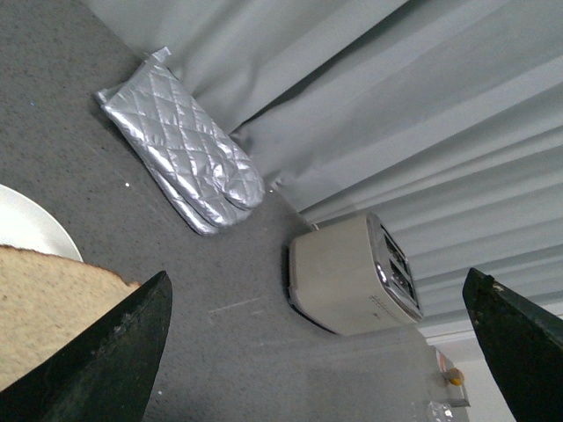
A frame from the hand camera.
Still short of the bread at [45, 303] after the jaws advance 0.05 m straight ahead? Format: JSON Answer: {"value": true}
Is the bread at [45, 303] positioned to the left or right of the gripper in this frame? Format: JSON Answer: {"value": "left"}
